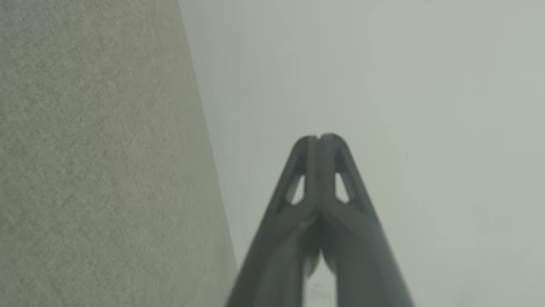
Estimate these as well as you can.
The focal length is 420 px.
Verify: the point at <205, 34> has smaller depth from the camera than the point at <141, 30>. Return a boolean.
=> False
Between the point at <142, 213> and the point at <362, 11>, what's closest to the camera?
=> The point at <142, 213>
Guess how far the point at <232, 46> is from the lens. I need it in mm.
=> Approx. 606 millimetres
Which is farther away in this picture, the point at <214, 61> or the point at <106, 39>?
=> The point at <214, 61>
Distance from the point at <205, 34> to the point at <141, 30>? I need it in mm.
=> Approx. 315 millimetres
